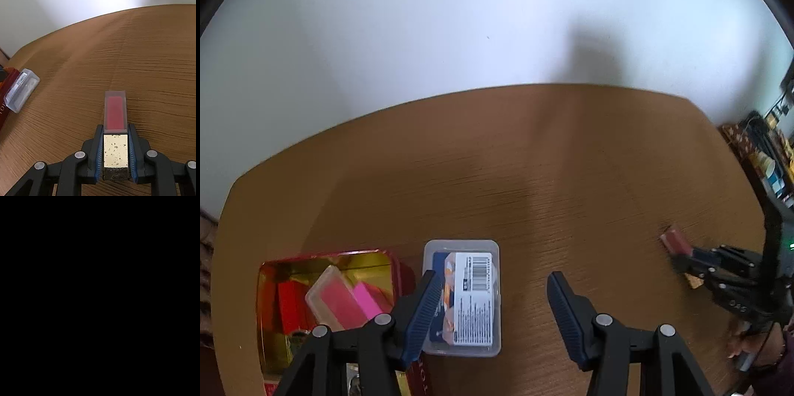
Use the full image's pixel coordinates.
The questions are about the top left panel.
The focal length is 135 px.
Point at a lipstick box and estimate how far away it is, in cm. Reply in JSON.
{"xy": [115, 121], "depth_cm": 10.9}
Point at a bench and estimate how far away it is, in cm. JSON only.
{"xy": [193, 66], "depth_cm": 15.5}
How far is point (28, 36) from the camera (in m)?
0.56
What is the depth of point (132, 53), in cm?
20.9
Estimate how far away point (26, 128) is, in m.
0.20
